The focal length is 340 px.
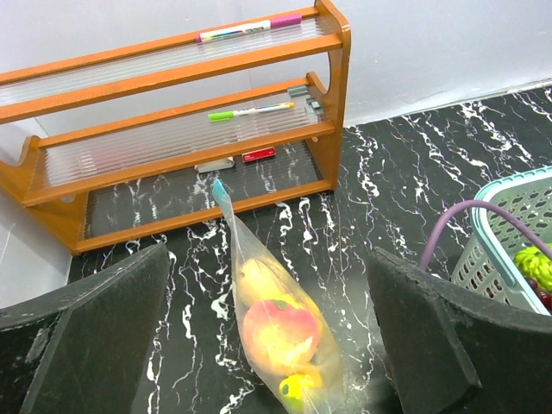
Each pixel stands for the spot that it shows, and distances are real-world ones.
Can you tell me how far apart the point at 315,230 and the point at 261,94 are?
0.831 feet

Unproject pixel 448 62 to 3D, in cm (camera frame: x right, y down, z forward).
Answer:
(37.4, -30.7, 69.8)

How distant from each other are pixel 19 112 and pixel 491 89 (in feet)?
2.94

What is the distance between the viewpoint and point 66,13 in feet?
1.63

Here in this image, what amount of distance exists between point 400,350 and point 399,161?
2.027 ft

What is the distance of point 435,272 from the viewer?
0.53 meters

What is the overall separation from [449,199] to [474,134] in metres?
0.20

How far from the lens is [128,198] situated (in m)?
0.68

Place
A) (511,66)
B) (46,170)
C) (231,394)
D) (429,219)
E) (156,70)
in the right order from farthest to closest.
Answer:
1. (511,66)
2. (429,219)
3. (46,170)
4. (231,394)
5. (156,70)

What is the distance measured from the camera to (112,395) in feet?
0.33

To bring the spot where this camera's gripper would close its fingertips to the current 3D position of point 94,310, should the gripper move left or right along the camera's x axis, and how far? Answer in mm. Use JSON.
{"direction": "left", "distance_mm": 45}

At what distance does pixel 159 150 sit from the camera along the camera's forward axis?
529 millimetres

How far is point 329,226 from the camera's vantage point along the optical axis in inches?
23.47

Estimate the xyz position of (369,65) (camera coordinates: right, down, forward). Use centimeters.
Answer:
(19.9, -28.5, 66.8)

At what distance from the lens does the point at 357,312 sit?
0.50 metres

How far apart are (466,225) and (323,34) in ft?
1.28

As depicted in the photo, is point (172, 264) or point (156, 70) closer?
point (156, 70)

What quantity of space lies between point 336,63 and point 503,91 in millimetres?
563

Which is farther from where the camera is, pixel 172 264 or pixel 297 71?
pixel 297 71

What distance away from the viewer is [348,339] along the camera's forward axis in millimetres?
480

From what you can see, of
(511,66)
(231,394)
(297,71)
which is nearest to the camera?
(231,394)

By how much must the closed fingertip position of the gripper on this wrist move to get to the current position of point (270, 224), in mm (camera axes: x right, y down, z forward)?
(3, 9, 461)

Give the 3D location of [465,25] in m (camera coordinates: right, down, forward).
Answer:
(0.376, -0.354, 0.642)

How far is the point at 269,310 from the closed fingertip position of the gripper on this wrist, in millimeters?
235

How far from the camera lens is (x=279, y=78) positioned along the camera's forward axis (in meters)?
0.66

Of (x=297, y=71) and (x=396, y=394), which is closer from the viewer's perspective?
(x=396, y=394)

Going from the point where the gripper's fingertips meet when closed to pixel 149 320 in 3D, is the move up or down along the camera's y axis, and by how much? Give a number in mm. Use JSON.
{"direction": "down", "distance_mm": 24}
